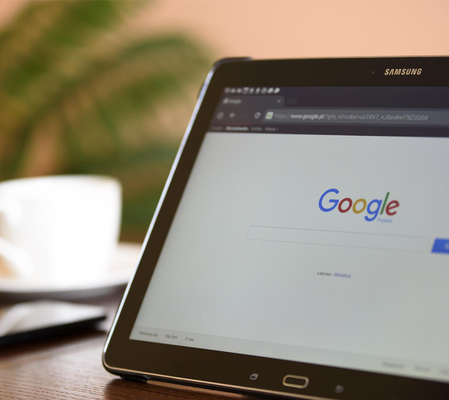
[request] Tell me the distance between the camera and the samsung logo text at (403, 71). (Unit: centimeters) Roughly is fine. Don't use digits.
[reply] forty-nine centimetres
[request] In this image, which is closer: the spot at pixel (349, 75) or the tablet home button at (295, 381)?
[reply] the tablet home button at (295, 381)
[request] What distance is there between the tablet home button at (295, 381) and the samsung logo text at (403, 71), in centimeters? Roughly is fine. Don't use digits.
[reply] nineteen centimetres
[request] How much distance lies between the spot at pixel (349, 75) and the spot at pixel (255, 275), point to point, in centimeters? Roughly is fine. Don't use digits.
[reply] thirteen centimetres
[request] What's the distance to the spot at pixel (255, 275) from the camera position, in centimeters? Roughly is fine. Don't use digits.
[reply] forty-seven centimetres
